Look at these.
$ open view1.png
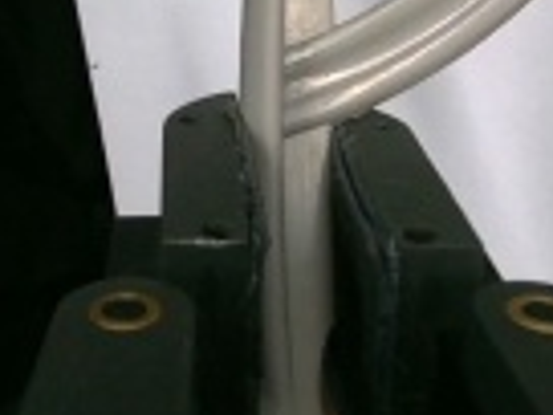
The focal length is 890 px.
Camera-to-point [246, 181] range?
8.8 centimeters
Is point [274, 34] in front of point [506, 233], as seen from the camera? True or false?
true
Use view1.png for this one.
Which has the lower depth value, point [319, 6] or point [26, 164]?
point [319, 6]
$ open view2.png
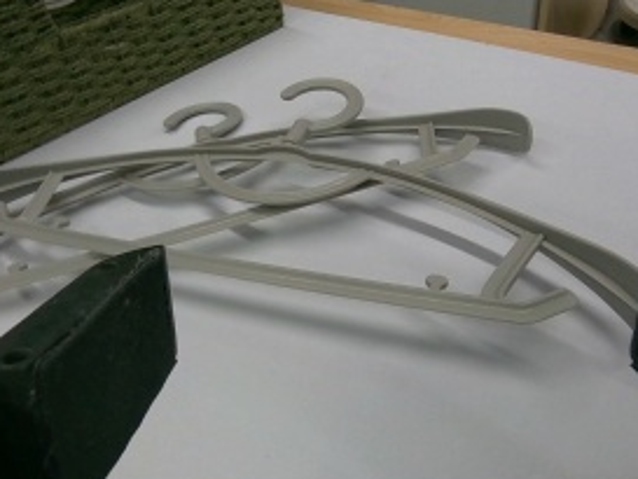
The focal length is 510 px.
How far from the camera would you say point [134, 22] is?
45.0 centimeters
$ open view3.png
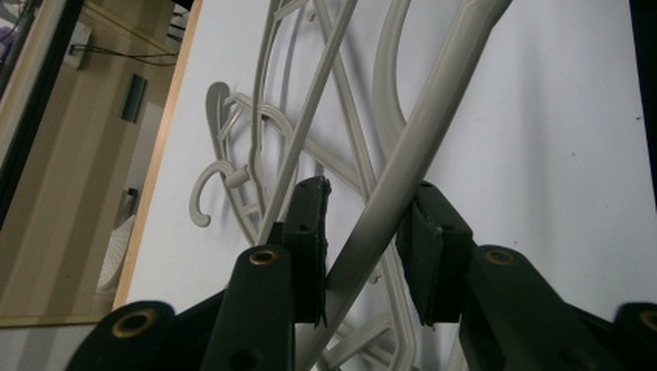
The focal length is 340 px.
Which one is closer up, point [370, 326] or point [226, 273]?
point [370, 326]
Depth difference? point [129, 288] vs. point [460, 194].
26.0 centimeters
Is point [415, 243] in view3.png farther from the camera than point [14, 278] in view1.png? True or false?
false
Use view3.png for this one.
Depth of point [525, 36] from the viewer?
19.5 centimeters
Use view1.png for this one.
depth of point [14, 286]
25.4 centimeters
